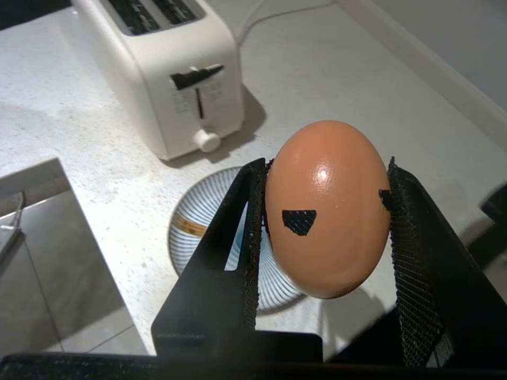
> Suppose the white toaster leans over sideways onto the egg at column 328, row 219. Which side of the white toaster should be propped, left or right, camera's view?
right
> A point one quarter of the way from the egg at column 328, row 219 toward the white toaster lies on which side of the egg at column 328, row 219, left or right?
left
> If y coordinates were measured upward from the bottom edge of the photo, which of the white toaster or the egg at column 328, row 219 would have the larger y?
the white toaster
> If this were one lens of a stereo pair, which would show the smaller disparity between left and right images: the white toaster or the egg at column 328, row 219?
the white toaster
